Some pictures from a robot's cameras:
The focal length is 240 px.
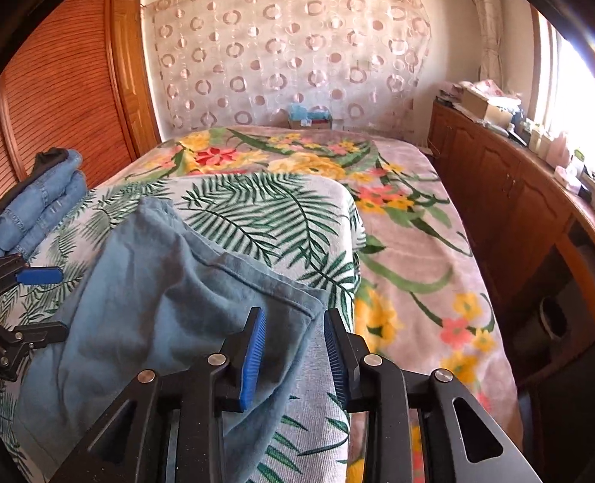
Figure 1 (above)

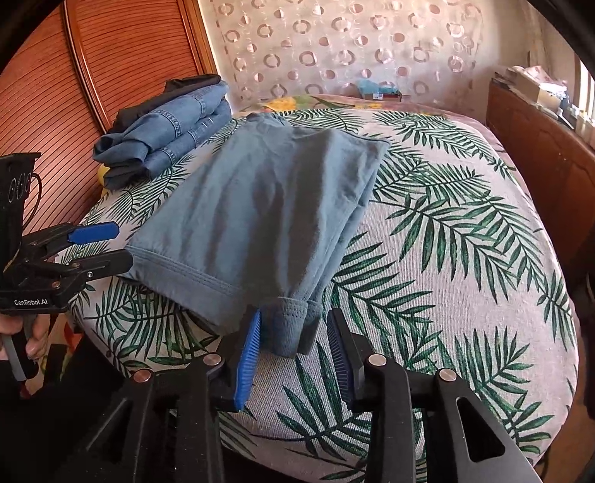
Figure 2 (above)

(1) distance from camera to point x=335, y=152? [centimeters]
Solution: roughly 23.5 centimetres
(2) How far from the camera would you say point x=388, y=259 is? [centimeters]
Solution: roughly 16.2 centimetres
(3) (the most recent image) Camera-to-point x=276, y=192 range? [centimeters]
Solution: roughly 21.2 centimetres
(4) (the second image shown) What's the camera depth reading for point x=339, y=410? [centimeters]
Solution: roughly 10.1 centimetres
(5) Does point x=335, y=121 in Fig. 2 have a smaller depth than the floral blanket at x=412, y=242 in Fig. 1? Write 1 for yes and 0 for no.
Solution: 1
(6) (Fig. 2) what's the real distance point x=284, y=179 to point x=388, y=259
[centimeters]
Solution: roughly 12.0 centimetres
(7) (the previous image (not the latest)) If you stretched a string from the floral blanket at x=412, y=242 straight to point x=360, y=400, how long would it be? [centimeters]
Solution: roughly 61.1 centimetres
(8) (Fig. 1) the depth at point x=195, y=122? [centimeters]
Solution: roughly 184.8 centimetres
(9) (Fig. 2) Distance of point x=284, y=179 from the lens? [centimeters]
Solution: roughly 22.3 centimetres
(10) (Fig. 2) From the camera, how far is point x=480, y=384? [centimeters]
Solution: roughly 9.0 centimetres
